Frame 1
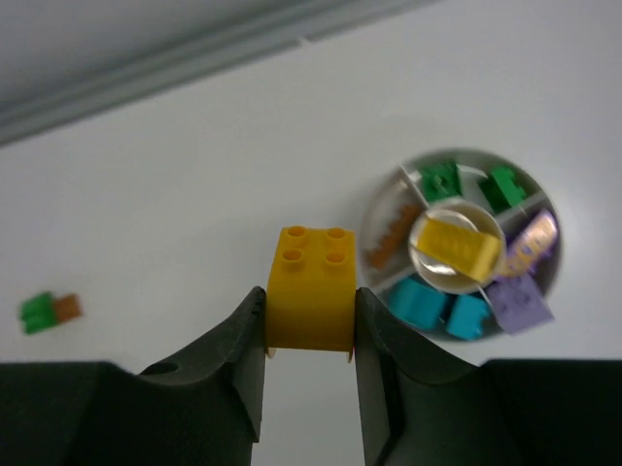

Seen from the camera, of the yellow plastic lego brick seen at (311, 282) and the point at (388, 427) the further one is the yellow plastic lego brick seen at (311, 282).
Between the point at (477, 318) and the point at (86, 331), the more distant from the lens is the point at (86, 331).
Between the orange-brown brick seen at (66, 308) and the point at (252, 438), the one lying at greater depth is the orange-brown brick seen at (66, 308).
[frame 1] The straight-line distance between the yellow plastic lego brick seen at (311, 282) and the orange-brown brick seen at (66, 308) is 18.4 inches.
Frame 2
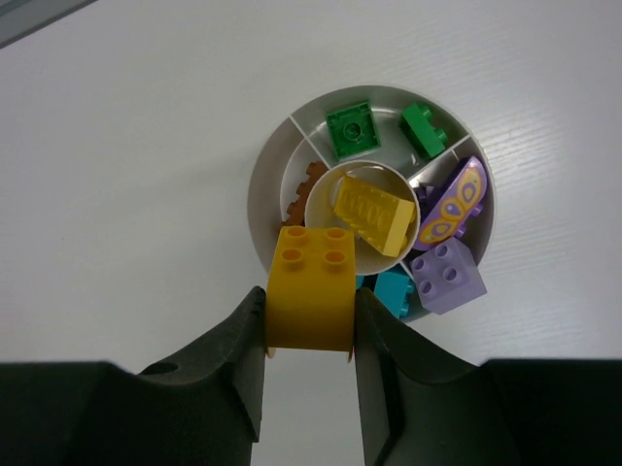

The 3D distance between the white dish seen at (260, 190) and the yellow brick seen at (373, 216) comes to 3.1 inches.
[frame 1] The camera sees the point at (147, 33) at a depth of 17.3 inches.
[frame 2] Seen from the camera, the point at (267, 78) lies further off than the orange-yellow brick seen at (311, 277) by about 6.7 inches.
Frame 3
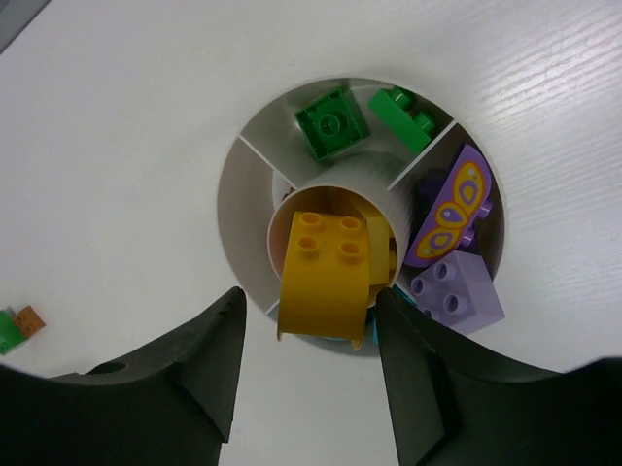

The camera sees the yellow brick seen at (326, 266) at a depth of 5.3 inches.
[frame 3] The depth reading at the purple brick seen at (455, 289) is 6.6 inches.
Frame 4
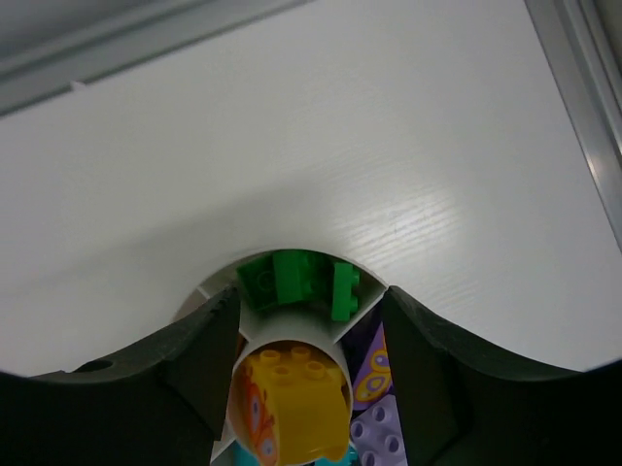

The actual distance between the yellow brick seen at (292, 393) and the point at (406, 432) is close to 2.4 inches.
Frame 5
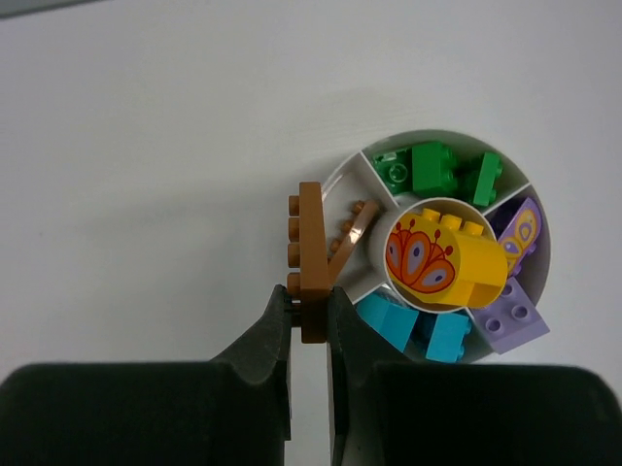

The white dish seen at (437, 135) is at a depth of 9.2 inches.
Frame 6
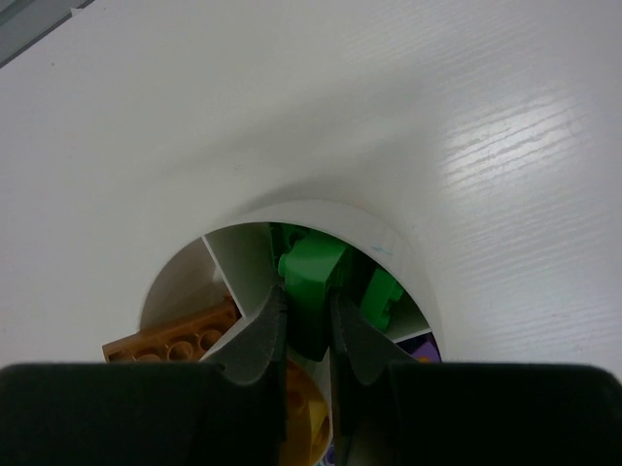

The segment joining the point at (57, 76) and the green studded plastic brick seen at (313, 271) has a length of 10.4 inches.
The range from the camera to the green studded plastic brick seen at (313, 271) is 5.2 inches.
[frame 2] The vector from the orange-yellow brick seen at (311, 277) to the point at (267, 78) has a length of 8.9 inches.
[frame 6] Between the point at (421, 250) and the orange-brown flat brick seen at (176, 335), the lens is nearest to the orange-brown flat brick seen at (176, 335).
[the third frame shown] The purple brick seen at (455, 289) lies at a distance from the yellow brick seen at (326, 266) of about 2.7 inches.
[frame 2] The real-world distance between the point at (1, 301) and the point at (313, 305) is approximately 17.4 inches.
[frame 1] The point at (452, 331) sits 11.2 inches from the camera.
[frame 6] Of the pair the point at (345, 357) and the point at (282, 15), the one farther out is the point at (282, 15).
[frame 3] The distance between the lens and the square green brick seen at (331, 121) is 7.7 inches.
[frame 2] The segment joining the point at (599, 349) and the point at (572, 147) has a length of 6.3 inches.
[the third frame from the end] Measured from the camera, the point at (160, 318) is 11.6 inches away.
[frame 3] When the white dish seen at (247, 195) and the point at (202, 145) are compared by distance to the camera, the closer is the white dish seen at (247, 195).
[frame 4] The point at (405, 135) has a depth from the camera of 11.8 inches.
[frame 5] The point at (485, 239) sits 7.3 inches from the camera.
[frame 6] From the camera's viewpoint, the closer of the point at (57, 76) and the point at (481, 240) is the point at (481, 240).
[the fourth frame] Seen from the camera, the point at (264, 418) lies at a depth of 6.3 inches.
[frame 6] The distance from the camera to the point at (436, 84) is 8.4 inches.
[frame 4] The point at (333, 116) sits 11.7 inches from the camera.
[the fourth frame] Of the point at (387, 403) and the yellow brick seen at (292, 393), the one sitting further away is the point at (387, 403).
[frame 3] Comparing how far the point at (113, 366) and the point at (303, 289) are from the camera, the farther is the point at (303, 289).
